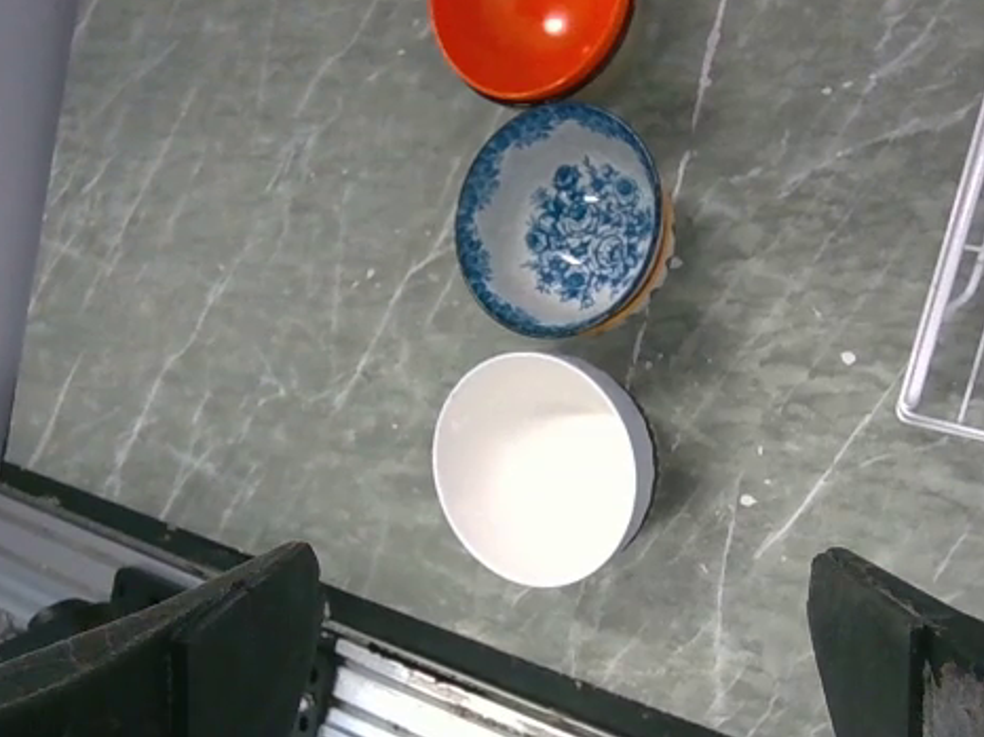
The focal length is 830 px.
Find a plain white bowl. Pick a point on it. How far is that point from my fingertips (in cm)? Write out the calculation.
Where the fingertips would meet: pixel (577, 559), depth: about 14.9 cm
Plain white bowl: pixel (543, 448), depth: about 45.9 cm
Forward = object depth - fingertip depth = 45.9 - 14.9 = 31.0 cm
Right of the fingertips: about -2.5 cm
Down from the fingertips: about -2.6 cm
Distance = sqrt(forward^2 + right^2 + down^2) = sqrt(31.0^2 + (-2.5)^2 + (-2.6)^2) = 31.2 cm
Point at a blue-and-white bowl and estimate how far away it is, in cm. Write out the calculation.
Position in the image: (562, 227)
Edge pixels: (457, 247), (661, 192)
Apparent span = sqrt((661 - 457)^2 + (247 - 192)^2) = 211 px
Physical span: about 11.3 cm
Depth = focal length * physical span / apparent span = 830 * 11.3 / 211 = 44.5 cm
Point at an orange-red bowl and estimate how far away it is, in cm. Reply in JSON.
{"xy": [528, 32], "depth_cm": 44.8}
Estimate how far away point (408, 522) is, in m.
0.543
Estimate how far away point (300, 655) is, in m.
0.138
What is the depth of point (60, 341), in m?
0.646
